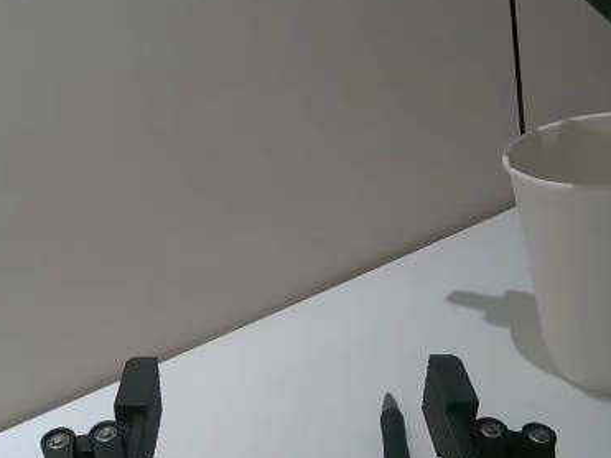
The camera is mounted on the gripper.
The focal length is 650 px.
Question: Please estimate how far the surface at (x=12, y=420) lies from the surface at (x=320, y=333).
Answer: 7.8 inches.

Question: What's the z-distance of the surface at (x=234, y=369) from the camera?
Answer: 15.4 inches.

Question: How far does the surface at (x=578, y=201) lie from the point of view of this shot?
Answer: 10.4 inches.

